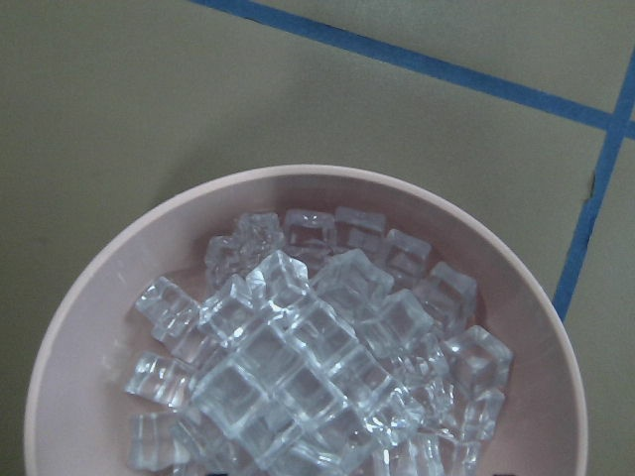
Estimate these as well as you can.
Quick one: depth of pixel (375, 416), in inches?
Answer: 8.0 in.
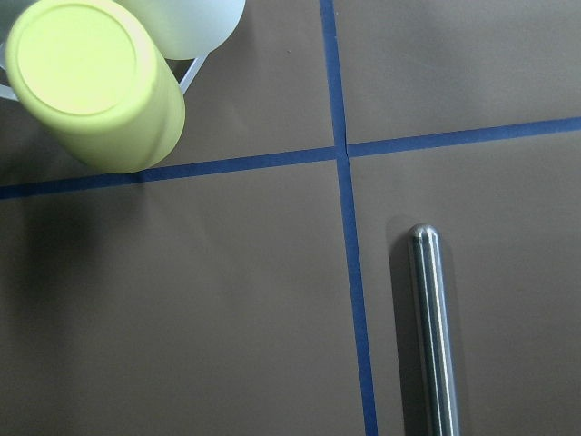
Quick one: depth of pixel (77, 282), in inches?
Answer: 13.1 in.
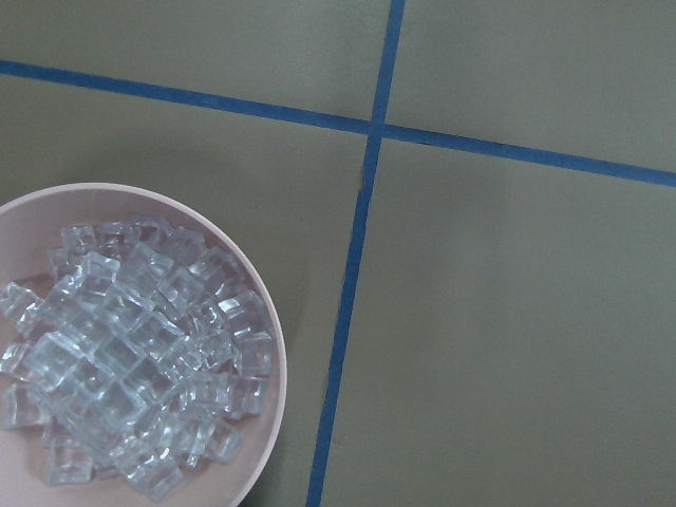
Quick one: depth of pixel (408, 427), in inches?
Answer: 13.9 in.
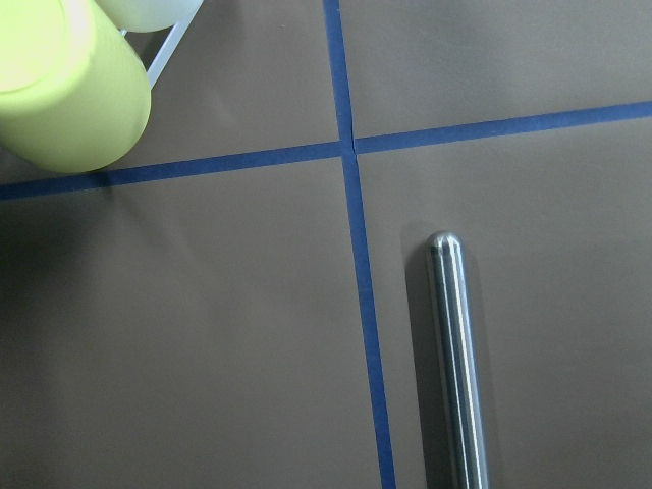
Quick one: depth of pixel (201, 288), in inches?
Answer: 12.2 in.
